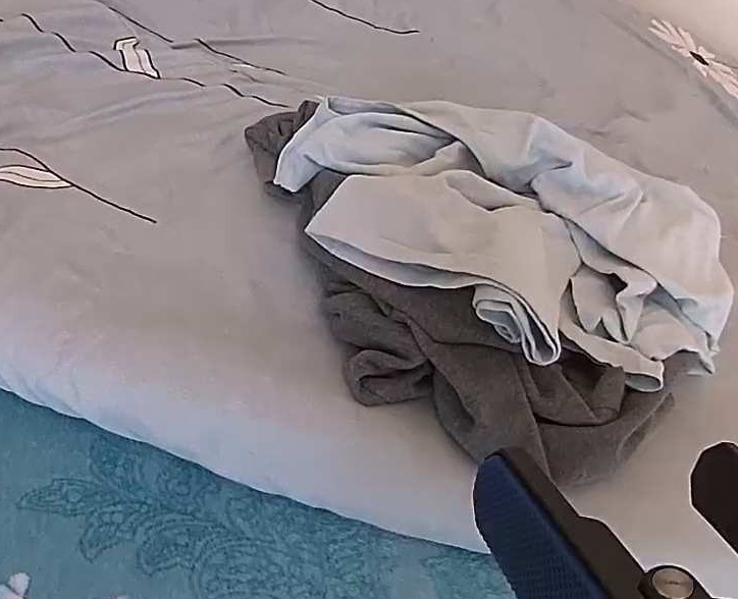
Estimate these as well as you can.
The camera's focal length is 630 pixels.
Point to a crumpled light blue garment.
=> (505, 218)
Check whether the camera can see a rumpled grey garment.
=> Yes
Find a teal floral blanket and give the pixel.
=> (158, 576)
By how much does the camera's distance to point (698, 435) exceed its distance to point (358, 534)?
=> ~4.9 cm
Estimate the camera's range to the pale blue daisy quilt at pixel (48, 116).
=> ~41.0 cm
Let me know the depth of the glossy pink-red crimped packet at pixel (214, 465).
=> I don't see any glossy pink-red crimped packet in this image.
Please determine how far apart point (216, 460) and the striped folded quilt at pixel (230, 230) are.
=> This image doesn't seem to have a striped folded quilt in it.
